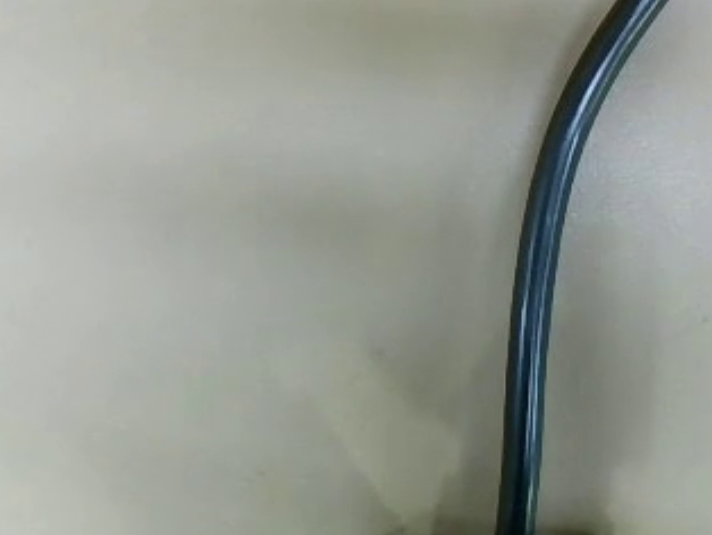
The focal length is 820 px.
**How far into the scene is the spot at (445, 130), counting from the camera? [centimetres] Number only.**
13.4

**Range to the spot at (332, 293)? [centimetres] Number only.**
14.1

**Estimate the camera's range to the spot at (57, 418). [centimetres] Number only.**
15.3

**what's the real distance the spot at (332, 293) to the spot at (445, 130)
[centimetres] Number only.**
3.4

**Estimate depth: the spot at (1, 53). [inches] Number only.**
5.5

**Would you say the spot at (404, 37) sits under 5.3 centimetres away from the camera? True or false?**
false

